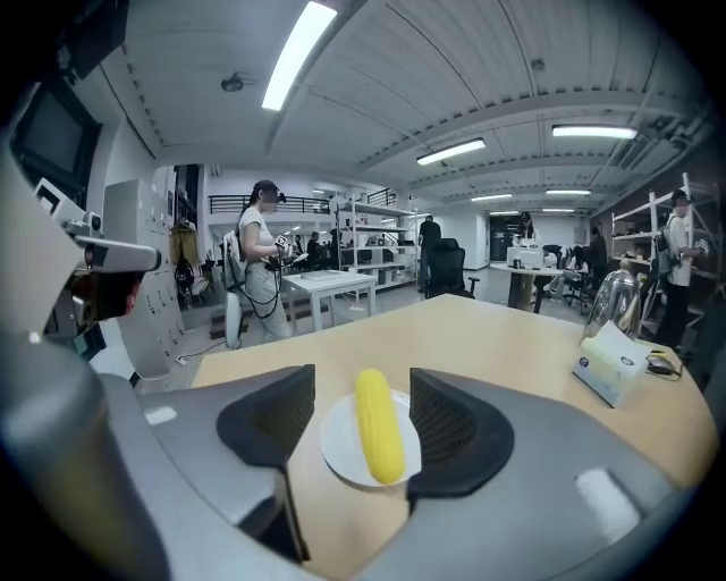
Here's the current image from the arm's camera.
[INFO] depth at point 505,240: 460.8 cm
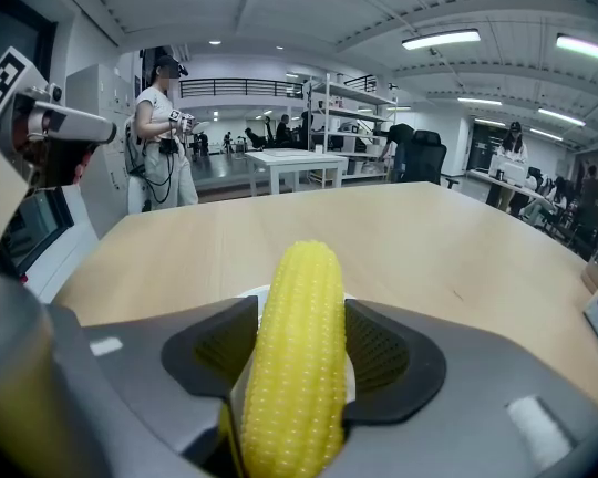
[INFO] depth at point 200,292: 16.0 cm
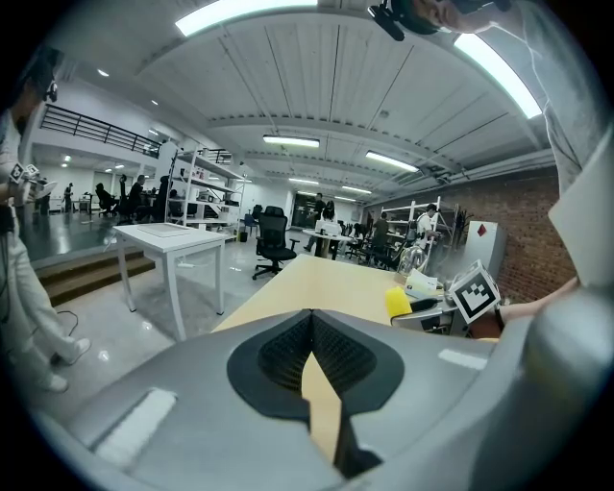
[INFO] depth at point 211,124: 224.2 cm
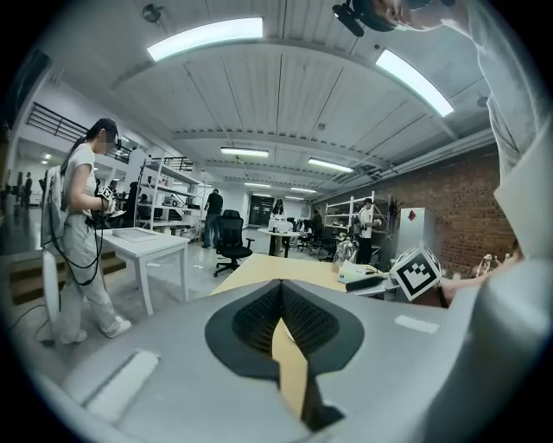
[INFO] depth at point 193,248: 301.8 cm
